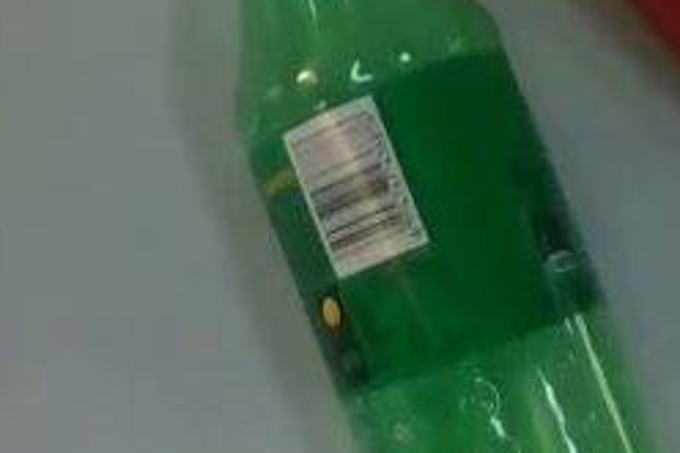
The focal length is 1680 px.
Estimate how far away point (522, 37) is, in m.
0.422
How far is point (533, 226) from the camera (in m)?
0.352
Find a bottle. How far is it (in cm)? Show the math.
Location: (426, 234)
Opposite edges: (314, 329), (571, 226)
Apparent size = √((571 - 314)² + (329 - 226)²) = 277 px
True size ≈ 5.9 cm
Distance = focal length · true size / apparent size = 1680 · 5.9 / 277 = 35.8 cm
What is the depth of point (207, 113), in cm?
39.9
